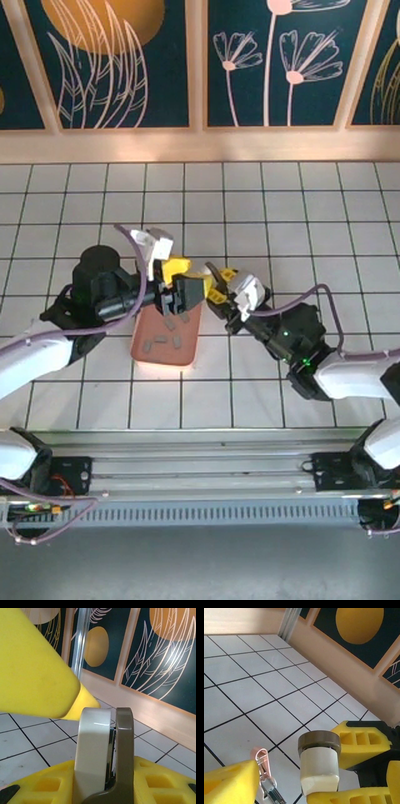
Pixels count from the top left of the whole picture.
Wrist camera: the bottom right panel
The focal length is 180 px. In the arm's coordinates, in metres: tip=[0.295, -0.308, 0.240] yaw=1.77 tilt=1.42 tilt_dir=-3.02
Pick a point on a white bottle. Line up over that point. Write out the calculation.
White bottle: at (318, 763)
Spot straight below the gripper: (323, 769)
Error right in the picture: about -0.004 m
Error up in the picture: about 0.001 m
Picture right, in the arm's axes = (cos(yaw), sin(yaw)) = (cos(1.77), sin(1.77)) = (-0.198, 0.980)
Picture up, in the arm's axes = (-sin(yaw), cos(yaw)) = (-0.980, -0.198)
Move = error right * picture right + error up * picture up = -0.004 * (-0.198, 0.980) + 0.001 * (-0.980, -0.198) = (0.000, -0.004) m
New position = tip + move = (0.295, -0.308) + (0.000, -0.004) = (0.295, -0.312) m
Length of the move = sqrt(0.000^2 + (-0.004)^2) = 0.004 m
Already lined up (within 0.02 m)? 0.004 < 0.02, so yes
